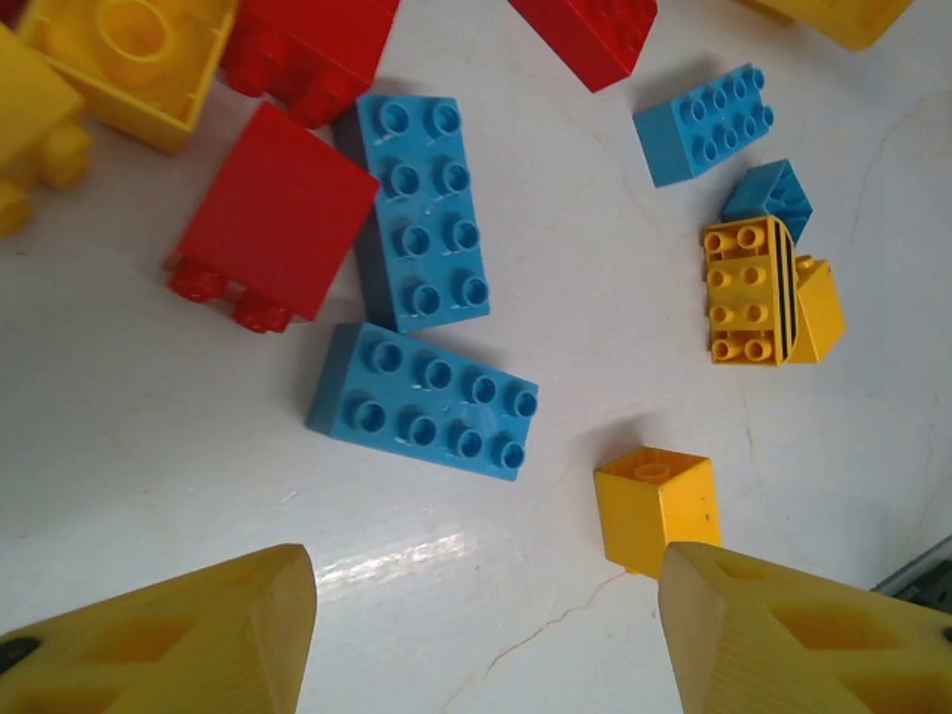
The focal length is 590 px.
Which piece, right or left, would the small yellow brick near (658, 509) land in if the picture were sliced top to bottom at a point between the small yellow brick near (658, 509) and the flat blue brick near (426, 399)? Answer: Right
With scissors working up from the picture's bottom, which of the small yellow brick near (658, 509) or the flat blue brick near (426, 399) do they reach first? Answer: The small yellow brick
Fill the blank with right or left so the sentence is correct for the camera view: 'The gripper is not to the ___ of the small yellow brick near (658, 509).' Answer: Right
